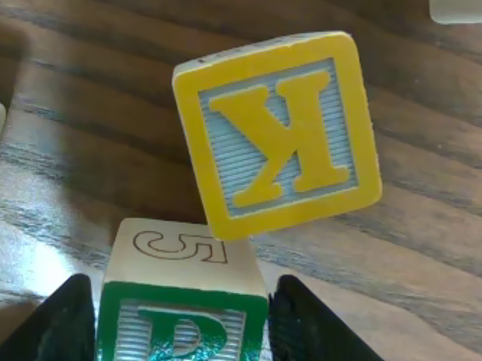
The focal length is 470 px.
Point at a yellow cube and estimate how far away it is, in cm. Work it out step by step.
Pixel: (272, 97)
Endpoints: (191, 155), (366, 111)
Span in the image = sqrt((366 - 191)**2 + (155 - 111)**2) = 180 px
True span ~ 2.9 cm
Depth = focal length * true span / span in the image = 470 * 2.9 / 180 = 7.6 cm
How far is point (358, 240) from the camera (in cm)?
11.3
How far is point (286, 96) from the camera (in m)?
0.07
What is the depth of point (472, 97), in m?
0.11
